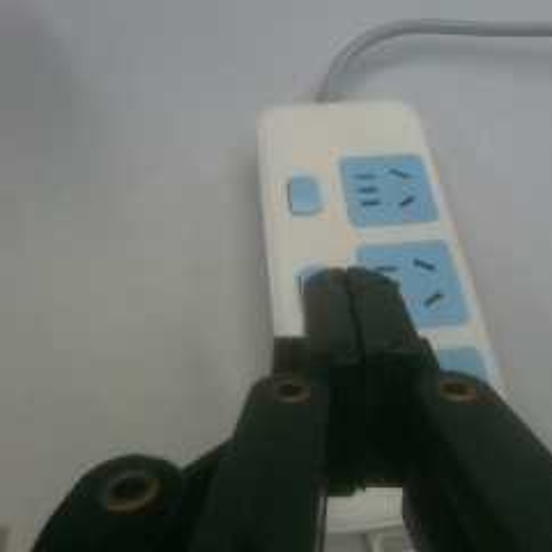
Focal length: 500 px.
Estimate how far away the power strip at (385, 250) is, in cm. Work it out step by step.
Actual size ≈ 6.9 cm
Opposite edges: (270, 261), (458, 244)
Size in pixels = sqrt((458 - 270)^2 + (261 - 244)^2) = 189 px
Distance from the camera = focal length * actual size / size in pixels = 500 * 6.9 / 189 = 18.3 cm
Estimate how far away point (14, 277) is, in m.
0.202
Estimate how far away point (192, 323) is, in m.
0.196
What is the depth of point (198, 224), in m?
0.218
